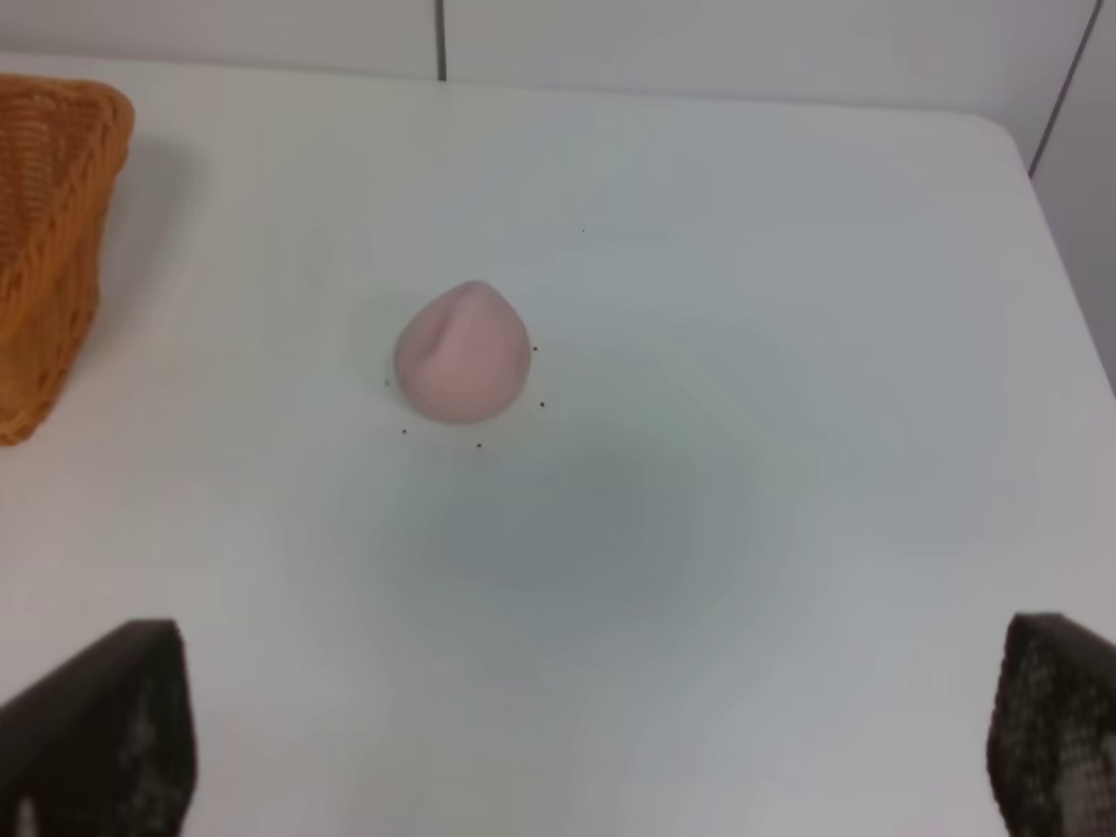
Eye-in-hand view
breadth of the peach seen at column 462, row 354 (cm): 6.6
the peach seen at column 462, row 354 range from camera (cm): 47.5
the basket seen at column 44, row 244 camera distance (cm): 45.6
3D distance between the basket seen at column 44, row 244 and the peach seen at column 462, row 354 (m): 0.184
